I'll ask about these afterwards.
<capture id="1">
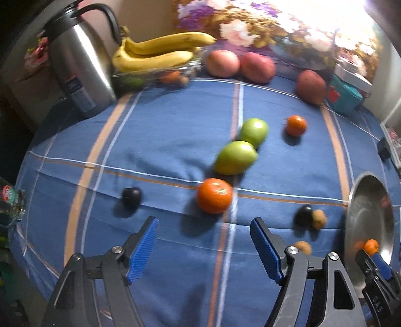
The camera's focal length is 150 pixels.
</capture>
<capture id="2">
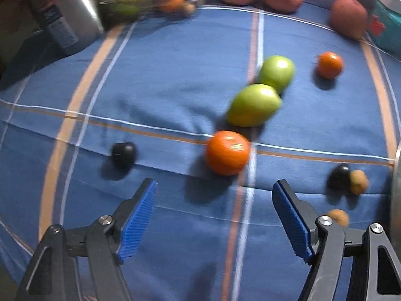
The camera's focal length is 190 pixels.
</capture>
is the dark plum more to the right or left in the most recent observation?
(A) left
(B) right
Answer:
(A) left
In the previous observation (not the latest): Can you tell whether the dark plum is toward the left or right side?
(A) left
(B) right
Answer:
(A) left
